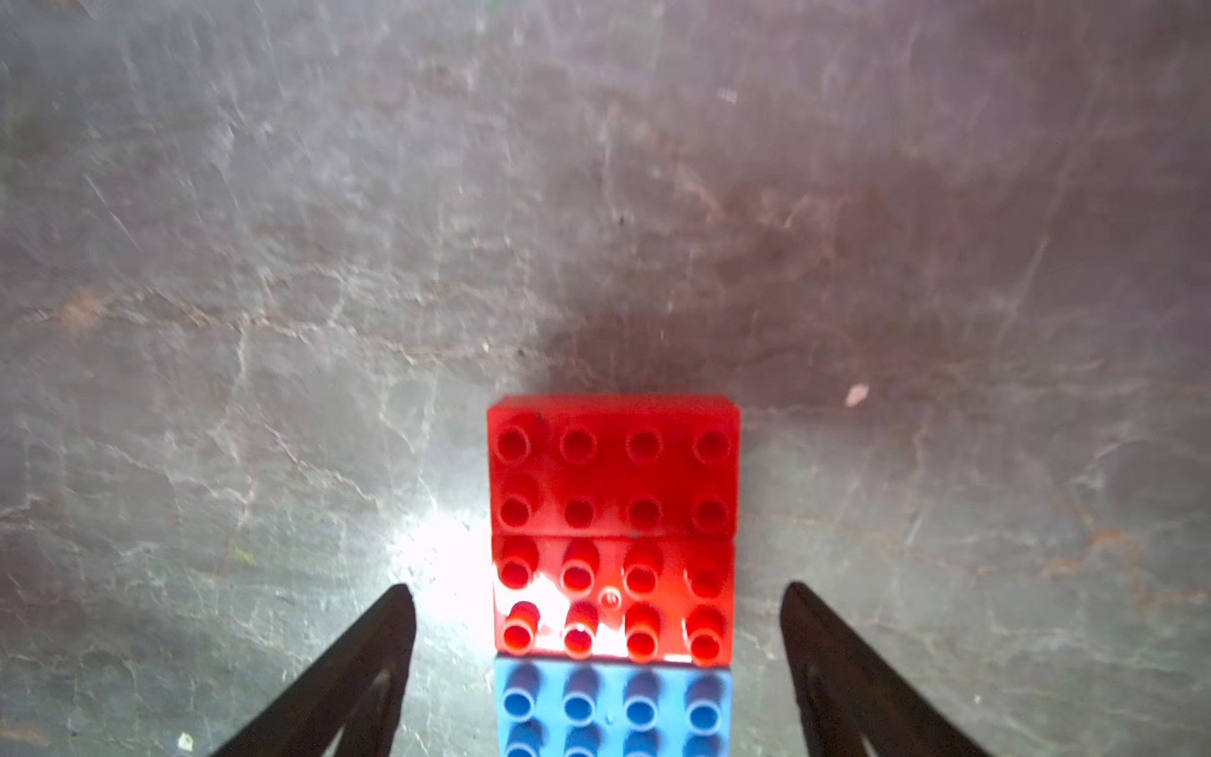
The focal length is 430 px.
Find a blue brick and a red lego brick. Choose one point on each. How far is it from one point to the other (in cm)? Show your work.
Blue brick: pixel (590, 708), depth ≈ 11.1 cm
Red lego brick: pixel (599, 466), depth ≈ 10.6 cm
Gap across the image ≈ 6.1 cm
Depth gap = 11.1 - 10.6 = 0.5 cm
Total distance = √(gap across the image² + depth gap²) = √(6.1² + 0.5²) = 6.1 cm
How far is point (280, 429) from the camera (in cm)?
15.2
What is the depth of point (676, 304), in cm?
13.9
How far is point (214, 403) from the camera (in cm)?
15.3
